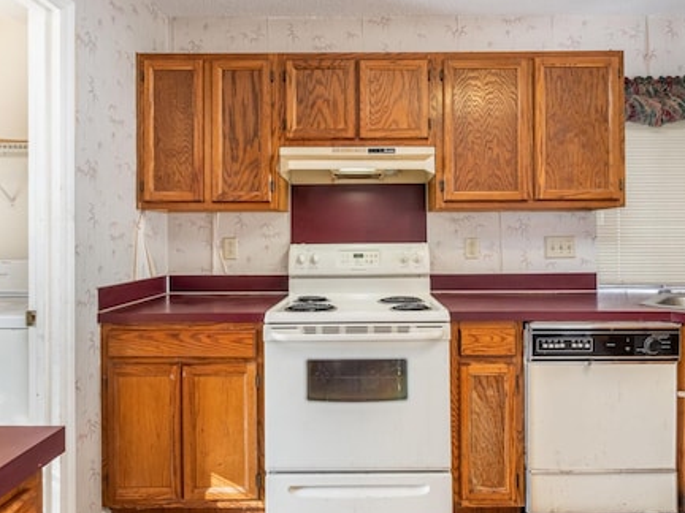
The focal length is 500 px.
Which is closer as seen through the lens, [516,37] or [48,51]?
[48,51]

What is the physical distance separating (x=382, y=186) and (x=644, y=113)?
1.48 meters

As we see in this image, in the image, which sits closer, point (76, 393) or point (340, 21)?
point (76, 393)

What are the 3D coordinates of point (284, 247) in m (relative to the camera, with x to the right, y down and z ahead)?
(-0.32, -0.05, 2.80)

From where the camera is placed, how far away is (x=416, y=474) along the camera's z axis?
2.09 m

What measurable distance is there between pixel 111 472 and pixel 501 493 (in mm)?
1659

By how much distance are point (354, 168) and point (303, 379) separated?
3.33 feet

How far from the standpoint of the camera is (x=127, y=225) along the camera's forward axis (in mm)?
2414

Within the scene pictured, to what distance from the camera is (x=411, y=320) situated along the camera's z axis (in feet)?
6.76

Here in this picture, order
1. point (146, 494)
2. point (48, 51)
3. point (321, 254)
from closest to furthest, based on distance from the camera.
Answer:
point (48, 51), point (146, 494), point (321, 254)

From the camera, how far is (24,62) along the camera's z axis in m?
2.58

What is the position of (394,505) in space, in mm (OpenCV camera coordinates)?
(217, 1026, 2088)

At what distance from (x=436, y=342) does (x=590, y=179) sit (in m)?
1.16

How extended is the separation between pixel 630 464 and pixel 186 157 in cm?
246

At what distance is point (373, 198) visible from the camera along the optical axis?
274cm

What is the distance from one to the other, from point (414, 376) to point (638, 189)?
1753mm

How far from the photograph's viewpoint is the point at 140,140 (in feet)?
8.21

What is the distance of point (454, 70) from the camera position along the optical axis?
2.41m

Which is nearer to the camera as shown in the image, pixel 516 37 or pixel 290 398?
pixel 290 398

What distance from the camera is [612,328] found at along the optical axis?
2.06 metres

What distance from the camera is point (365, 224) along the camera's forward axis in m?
2.74

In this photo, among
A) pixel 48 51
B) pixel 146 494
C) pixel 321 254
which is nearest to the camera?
pixel 48 51

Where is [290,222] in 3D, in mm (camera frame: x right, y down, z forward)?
(-282, -194, 2781)
